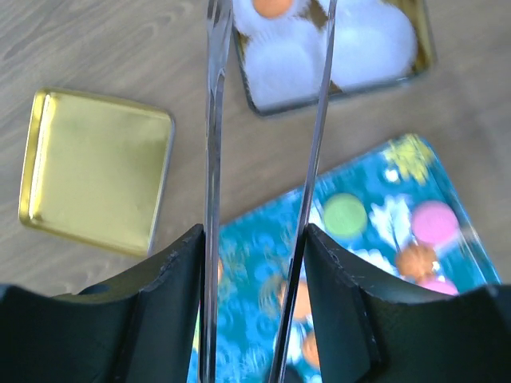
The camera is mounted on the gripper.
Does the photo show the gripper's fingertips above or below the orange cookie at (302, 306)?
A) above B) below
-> A
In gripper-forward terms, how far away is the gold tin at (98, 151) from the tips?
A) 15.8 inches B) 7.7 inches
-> B
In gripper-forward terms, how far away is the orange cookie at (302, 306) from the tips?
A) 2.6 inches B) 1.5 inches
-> B
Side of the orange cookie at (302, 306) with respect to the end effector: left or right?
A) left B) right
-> B
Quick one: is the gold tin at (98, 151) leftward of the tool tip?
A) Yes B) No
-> A
